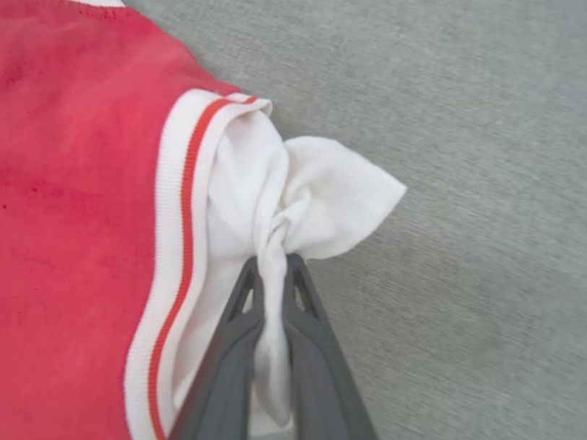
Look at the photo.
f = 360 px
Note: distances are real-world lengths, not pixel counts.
Input: Checking: how far is pixel (315, 77) from pixel (63, 187)? Write numbers in words.
Output: one hundred twenty-three millimetres
Input: Camera-to-pixel (381, 148) range? Write numbers in words.
Output: one hundred sixty-six millimetres
Input: Kindly provide the distance between pixel (20, 40) and pixel (415, 56). Write numbers in words.
Output: one hundred eighty millimetres
Input: What distance separates pixel (263, 45) from pixel (381, 148)? Write numbers in words.
Output: seventy-seven millimetres
